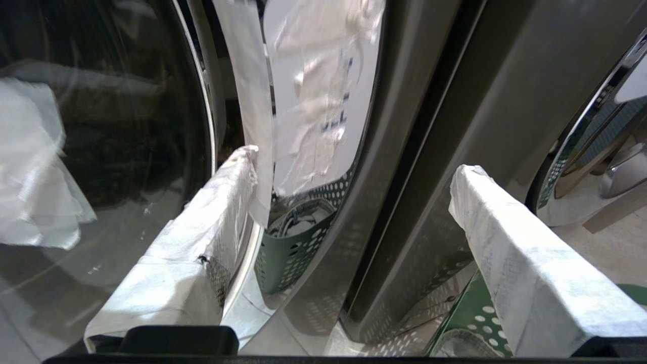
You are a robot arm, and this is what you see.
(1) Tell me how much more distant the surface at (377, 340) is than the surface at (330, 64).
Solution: 377 millimetres
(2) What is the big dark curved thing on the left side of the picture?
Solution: It looks like the round glass door of a front-loading washer or dryer.
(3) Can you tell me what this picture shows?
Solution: Two gripper fingers wrapped in white tape are held up close to a shiny grey appliance with a round dark glass door, with green perforated baskets and a tiled floor also visible.
